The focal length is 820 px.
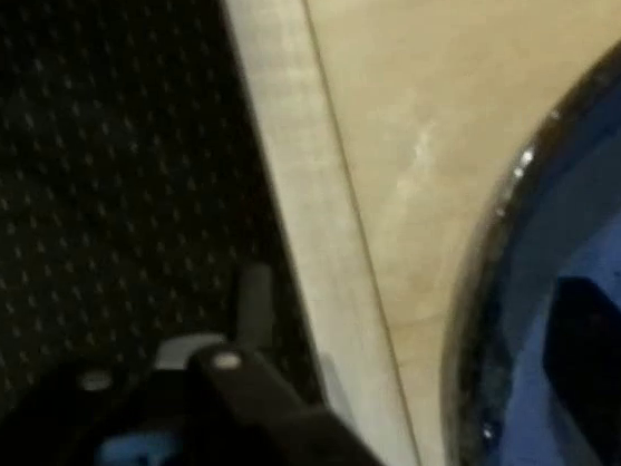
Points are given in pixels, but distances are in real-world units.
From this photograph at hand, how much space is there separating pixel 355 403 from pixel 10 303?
0.759 m

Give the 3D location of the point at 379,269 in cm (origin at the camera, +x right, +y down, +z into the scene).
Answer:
(1.7, 0.9, 20.9)

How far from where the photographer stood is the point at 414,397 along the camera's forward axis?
0.215 metres

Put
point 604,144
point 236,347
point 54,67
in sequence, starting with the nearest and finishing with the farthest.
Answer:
1. point 236,347
2. point 604,144
3. point 54,67

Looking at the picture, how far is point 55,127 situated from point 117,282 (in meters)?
0.183

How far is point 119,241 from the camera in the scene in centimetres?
89.8

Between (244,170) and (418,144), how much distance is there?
0.715 metres

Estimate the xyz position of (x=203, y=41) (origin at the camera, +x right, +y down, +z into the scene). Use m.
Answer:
(-0.119, -0.212, 0.898)

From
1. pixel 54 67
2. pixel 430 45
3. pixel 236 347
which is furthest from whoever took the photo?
pixel 54 67

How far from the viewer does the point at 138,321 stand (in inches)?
35.72

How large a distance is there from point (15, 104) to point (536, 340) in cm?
79.8

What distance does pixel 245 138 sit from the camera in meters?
0.912

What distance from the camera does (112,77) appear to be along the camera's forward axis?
0.884m

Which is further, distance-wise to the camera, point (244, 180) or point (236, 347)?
point (244, 180)

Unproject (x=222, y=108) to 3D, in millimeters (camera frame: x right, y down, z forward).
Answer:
(-99, -139, 906)

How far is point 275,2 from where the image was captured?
7.69 inches

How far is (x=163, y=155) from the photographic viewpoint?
0.898m

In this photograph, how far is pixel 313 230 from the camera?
0.204 meters

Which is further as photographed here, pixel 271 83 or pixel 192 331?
pixel 192 331

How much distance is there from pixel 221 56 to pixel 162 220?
194mm

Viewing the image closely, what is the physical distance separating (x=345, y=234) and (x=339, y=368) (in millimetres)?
34

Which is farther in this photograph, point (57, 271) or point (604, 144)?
point (57, 271)

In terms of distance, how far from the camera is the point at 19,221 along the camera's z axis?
2.887ft
